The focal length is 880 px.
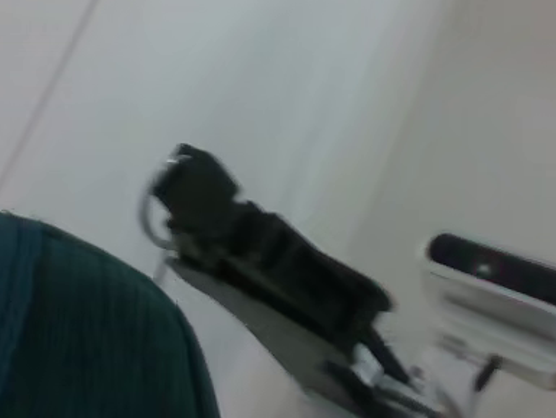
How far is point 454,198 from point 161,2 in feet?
2.570

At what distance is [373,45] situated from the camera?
3.825 ft

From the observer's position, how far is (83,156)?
2.327ft

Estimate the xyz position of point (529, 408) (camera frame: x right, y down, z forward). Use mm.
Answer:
(372, 296, 1345)

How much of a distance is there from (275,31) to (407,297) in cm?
59.5

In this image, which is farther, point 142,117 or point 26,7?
point 142,117

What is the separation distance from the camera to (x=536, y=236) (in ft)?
4.527

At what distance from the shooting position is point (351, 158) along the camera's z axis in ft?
4.158

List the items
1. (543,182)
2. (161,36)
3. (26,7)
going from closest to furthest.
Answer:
(26,7) → (161,36) → (543,182)

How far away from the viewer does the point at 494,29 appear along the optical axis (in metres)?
1.434

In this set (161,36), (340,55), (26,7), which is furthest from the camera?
(340,55)

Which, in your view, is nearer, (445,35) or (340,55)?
(340,55)

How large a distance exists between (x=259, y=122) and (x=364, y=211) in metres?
0.478

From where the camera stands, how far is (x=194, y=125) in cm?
84.2

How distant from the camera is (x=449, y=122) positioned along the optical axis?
140.7 cm

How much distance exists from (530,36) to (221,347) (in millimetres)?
730

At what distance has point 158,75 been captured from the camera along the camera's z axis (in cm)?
75.7

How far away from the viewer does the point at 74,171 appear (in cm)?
70.5

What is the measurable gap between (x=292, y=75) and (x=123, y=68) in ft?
1.037

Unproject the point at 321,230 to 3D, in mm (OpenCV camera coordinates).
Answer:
(63, 31, 1275)

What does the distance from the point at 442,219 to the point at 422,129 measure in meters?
0.146

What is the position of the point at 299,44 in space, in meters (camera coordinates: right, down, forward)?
(0.024, -0.183, 0.975)

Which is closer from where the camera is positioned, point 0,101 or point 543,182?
point 0,101
